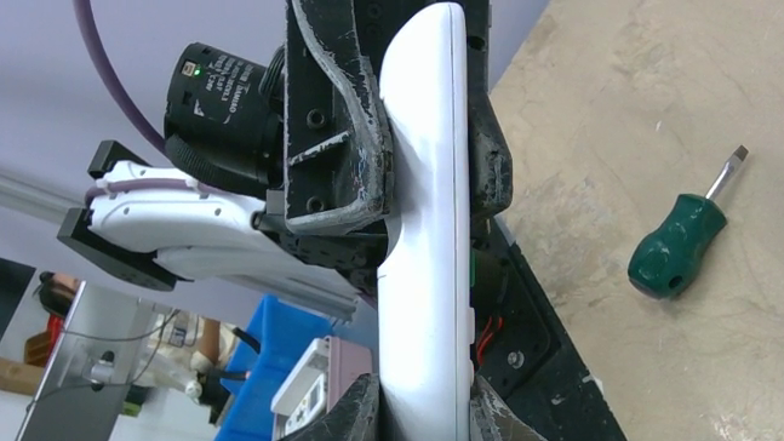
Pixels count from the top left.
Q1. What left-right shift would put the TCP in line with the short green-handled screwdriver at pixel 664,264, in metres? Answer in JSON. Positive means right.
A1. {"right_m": 0.129}

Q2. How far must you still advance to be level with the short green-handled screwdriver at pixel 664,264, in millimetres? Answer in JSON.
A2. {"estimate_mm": 127}

